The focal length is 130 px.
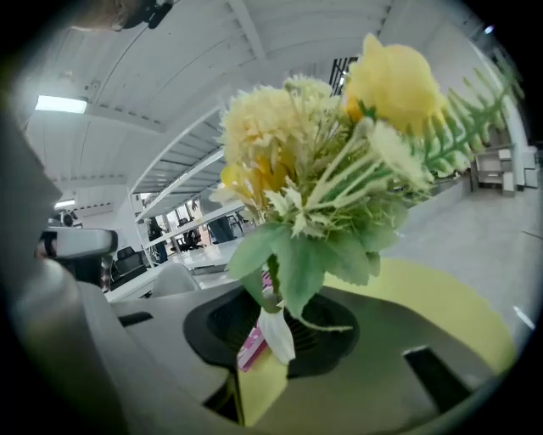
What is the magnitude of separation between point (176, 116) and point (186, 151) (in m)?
1.016

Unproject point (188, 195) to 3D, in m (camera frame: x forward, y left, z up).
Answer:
(1.590, 1.172, 0.252)

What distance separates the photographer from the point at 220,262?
1.078 metres

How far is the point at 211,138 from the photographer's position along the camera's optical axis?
4.128ft

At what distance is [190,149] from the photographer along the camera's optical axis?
50.17 inches

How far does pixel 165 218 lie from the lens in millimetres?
1922

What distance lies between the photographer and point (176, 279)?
0.667 m

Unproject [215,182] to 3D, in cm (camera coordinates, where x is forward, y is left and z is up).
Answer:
(157.9, 76.1, 41.9)

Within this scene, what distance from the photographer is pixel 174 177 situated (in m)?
1.706

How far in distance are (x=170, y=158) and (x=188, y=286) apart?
55.63 inches

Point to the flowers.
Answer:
(327, 162)

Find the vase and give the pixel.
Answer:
[277,334]

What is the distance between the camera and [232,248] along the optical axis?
131.4cm

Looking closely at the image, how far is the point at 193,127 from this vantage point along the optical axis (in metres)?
0.937

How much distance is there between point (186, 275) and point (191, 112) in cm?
219.3
